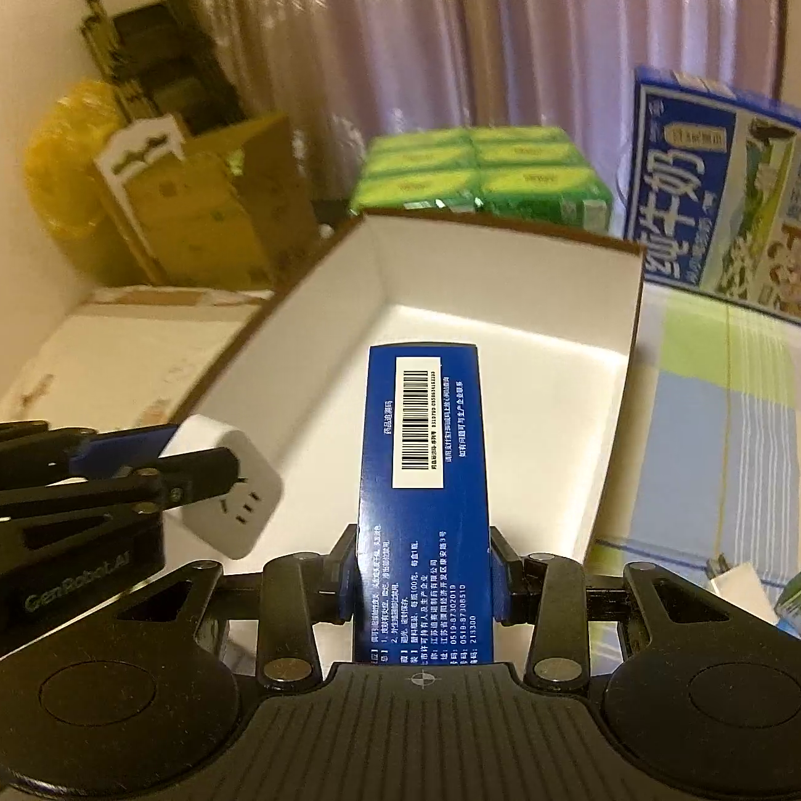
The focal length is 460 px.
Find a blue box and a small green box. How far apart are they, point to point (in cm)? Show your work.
Blue box: pixel (424, 565), depth ≈ 10.7 cm
Small green box: pixel (452, 190), depth ≈ 39.3 cm
Gap in the image plane ≈ 25.4 cm
Depth gap = 39.3 - 10.7 = 28.6 cm
Total distance = √(gap in the image plane² + depth gap²) = √(25.4² + 28.6²) = 38.3 cm
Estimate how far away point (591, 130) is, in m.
0.994
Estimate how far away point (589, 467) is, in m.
0.310
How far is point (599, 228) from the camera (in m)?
0.390
